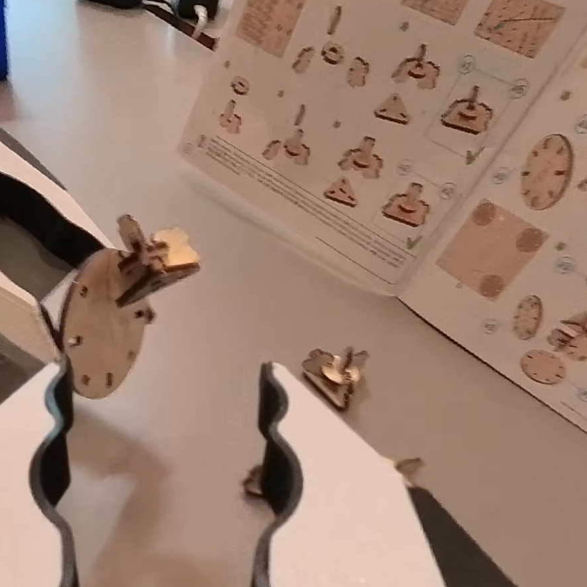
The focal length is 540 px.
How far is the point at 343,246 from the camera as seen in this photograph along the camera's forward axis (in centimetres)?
34.6

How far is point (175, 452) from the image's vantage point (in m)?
0.219

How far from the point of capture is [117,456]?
0.686 ft

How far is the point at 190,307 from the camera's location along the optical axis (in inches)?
11.58

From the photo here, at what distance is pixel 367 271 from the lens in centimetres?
34.1

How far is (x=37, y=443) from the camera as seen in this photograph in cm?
8.8

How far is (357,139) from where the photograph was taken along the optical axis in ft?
1.104

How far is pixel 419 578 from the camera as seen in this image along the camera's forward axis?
0.074m

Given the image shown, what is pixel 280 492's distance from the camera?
0.102 m

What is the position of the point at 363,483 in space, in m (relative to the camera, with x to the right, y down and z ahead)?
(0.011, 0.033, 0.091)
